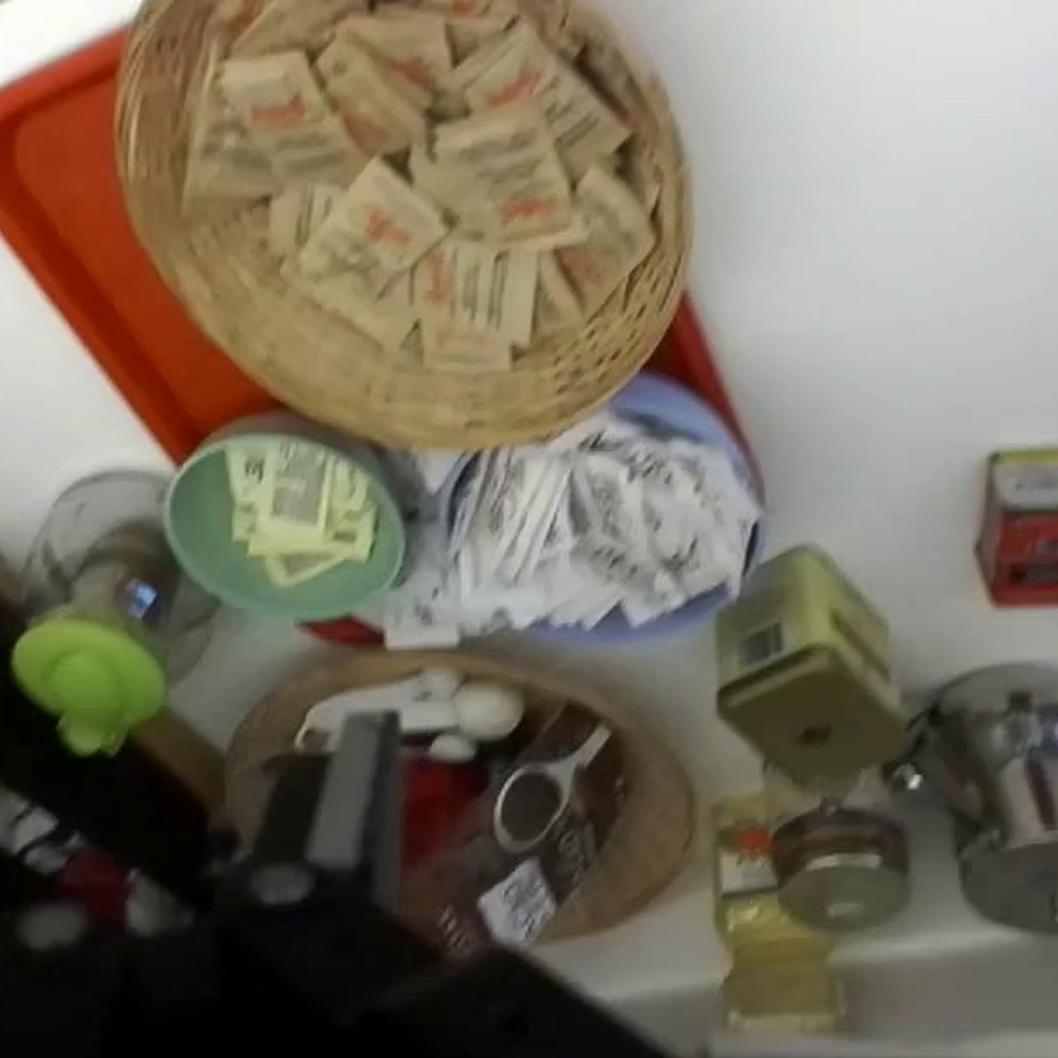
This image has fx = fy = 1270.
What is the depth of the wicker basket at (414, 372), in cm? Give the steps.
True span: about 23.4 cm
Edges: (133, 225), (692, 225)
Span in pixels = 692 - 133 = 559 px
Distance from the camera = focal length * true span / span in pixels = 1270 * 23.4 / 559 = 53.2 cm
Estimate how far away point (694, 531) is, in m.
0.60
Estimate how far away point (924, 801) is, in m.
0.72
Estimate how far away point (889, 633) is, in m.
0.73
